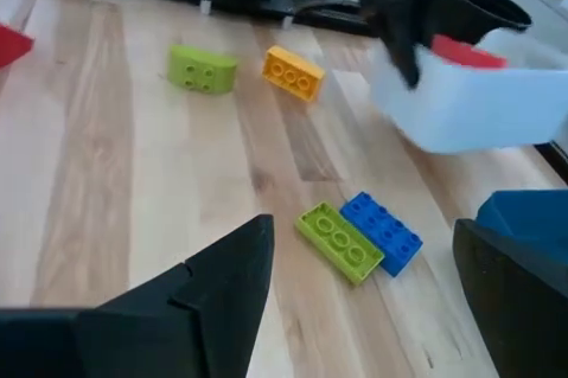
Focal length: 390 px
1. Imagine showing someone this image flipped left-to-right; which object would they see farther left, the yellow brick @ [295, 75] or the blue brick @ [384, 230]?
The blue brick.
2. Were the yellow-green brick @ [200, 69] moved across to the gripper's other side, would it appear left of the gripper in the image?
No.
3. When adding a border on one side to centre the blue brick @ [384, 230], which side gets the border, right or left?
Right.
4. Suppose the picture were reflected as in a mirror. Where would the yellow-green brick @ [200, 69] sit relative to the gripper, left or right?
Right.
